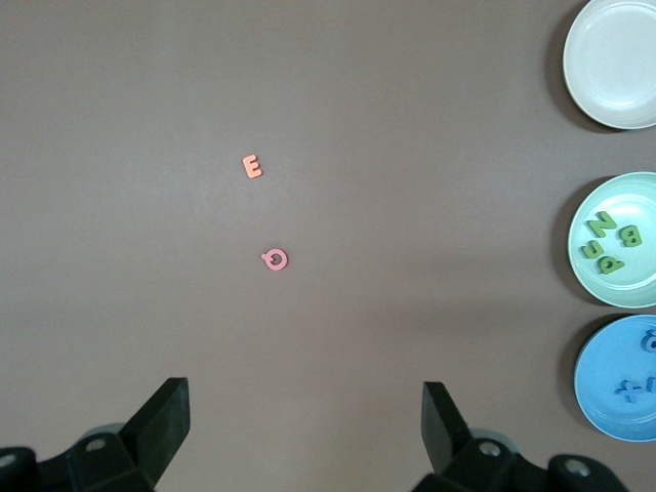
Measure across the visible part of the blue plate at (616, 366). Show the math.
Actual size ≈ 17.7 cm
Opposite edges: (614, 322), (614, 437)
Apparent size = 437 - 322 = 115 px
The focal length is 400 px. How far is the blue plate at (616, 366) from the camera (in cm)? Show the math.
Distance = focal length · actual size / apparent size = 400 · 17.7 / 115 = 61.6 cm
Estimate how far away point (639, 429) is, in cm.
60.6
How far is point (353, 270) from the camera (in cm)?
60.9
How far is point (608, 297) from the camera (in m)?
0.583
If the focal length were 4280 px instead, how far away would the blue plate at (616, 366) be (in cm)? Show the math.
Distance = focal length · actual size / apparent size = 4280 · 17.7 / 115 = 658.7 cm
